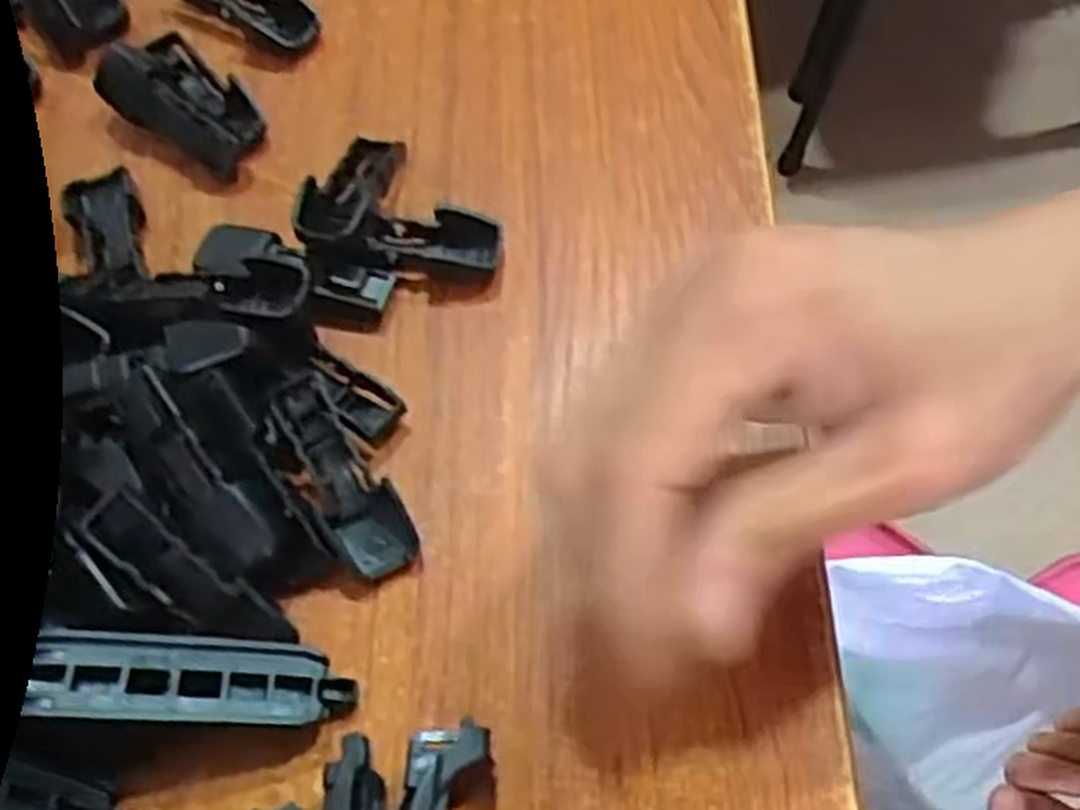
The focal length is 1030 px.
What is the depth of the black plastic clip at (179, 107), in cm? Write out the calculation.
Edge pixels: (111, 44), (254, 155)
Physical size ≈ 5.2 cm
Size in pixels = √((254 - 111)² + (155 - 44)²) = 181 px
Depth = focal length · physical size / size in pixels = 1030 · 5.2 / 181 = 29.6 cm
